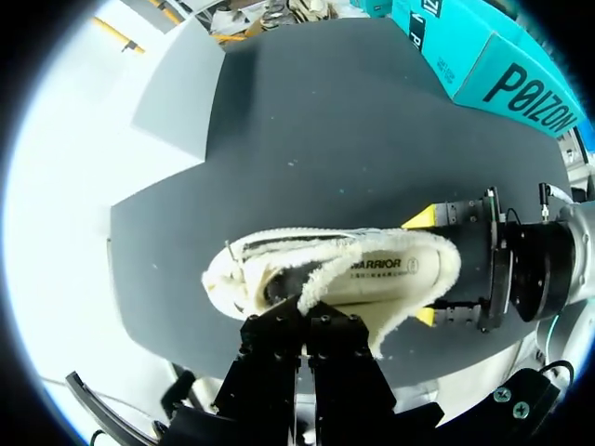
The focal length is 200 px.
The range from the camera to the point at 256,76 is 9.7 inches.
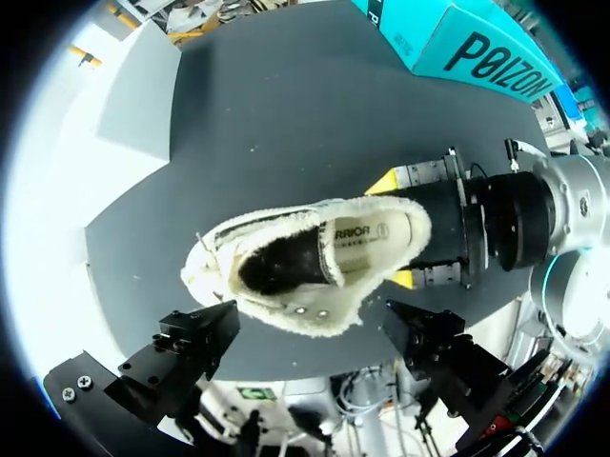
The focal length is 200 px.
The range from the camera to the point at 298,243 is 6.2 inches.
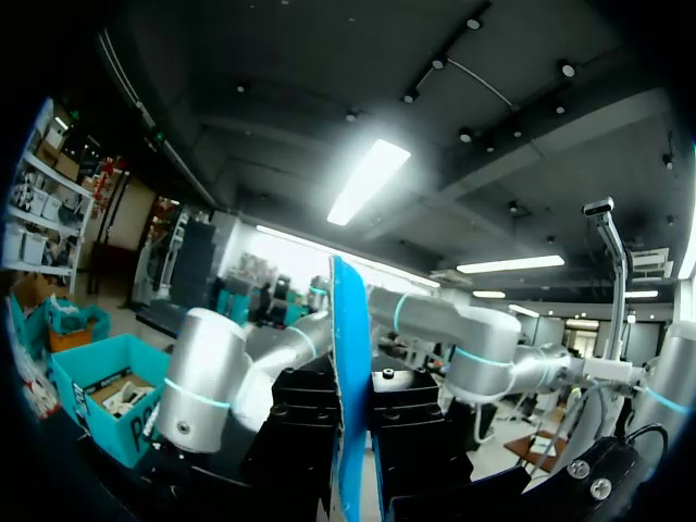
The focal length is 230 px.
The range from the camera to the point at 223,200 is 193.6 inches.
